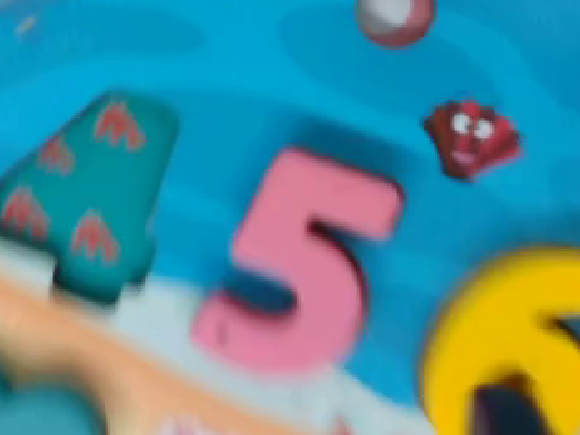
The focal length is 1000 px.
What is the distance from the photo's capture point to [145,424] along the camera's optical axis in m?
0.189

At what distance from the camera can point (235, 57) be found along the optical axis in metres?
0.174

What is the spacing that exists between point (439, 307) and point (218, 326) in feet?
0.131

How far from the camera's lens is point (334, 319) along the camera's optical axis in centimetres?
17.9

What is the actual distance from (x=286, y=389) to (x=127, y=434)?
31mm

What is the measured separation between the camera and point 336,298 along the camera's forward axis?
0.584 ft

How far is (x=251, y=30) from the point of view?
0.173 metres

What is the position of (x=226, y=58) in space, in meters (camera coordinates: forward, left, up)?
(0.174, 0.011, 0.028)

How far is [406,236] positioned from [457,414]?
3.3 centimetres

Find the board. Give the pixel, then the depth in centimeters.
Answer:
(233, 53), 17.4 centimeters

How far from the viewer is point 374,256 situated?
18.2cm

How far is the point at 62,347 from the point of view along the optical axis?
0.187 meters

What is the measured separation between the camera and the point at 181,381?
0.615ft

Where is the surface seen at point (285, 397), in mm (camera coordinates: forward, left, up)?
(188, 1, -33)
